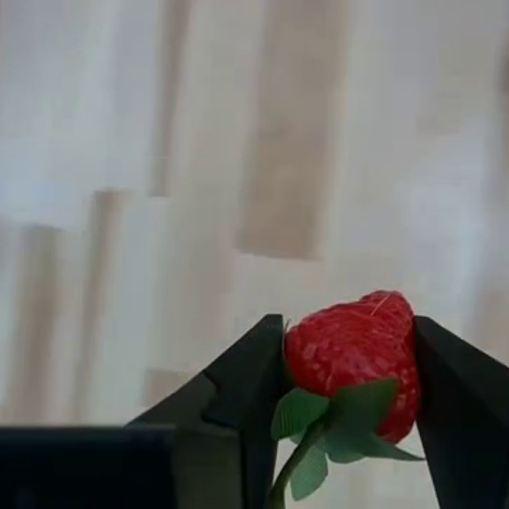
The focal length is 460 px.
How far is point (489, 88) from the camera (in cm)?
24.8
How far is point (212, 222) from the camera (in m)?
0.263
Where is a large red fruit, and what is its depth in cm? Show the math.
Pixel: (348, 345)
Endpoints: (292, 376), (415, 364)
Size in pixels = sqrt((415 - 292)^2 + (376 - 364)^2) = 124 px
Actual size ≈ 2.4 cm
Distance = focal length * actual size / size in pixels = 460 * 2.4 / 124 = 8.9 cm
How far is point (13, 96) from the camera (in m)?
0.272
